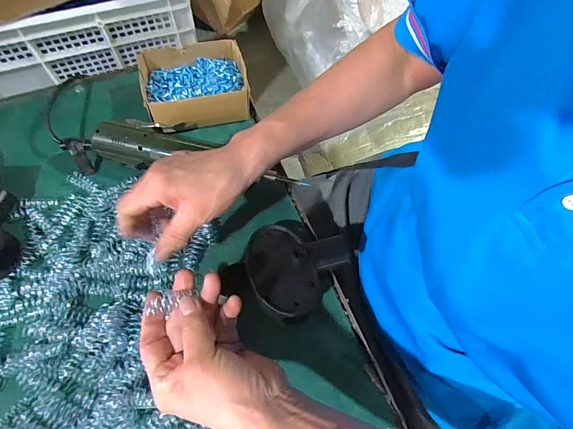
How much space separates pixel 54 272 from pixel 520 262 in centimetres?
41.8

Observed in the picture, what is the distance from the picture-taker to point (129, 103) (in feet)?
1.663

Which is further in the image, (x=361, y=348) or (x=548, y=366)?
(x=361, y=348)

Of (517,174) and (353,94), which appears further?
(353,94)

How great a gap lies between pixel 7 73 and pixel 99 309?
72.0 centimetres

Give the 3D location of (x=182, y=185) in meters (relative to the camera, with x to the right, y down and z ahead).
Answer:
(-0.087, -0.024, 0.296)

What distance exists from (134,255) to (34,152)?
201mm

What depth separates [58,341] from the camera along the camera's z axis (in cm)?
33.9

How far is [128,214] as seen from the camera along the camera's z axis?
0.308 meters

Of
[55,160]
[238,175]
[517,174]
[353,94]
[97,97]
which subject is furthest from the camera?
[97,97]

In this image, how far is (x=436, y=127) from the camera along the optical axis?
32.1 cm

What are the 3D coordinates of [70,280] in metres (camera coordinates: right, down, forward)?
(-0.223, 0.068, 0.365)

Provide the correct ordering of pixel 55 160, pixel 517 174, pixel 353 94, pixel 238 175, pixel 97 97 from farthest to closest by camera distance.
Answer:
pixel 97 97
pixel 55 160
pixel 353 94
pixel 238 175
pixel 517 174

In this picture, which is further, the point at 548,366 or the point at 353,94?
the point at 353,94

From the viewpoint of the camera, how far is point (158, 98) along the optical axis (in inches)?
17.48

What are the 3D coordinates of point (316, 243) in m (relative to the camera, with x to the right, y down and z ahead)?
(0.032, 0.031, 0.374)

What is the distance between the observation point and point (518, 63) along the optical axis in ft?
0.729

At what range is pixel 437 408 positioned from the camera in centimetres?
36.9

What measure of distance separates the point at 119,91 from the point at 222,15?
19.48 inches

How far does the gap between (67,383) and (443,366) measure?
35.4cm

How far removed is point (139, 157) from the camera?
1.336 ft

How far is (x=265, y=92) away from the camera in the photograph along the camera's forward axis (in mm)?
1356
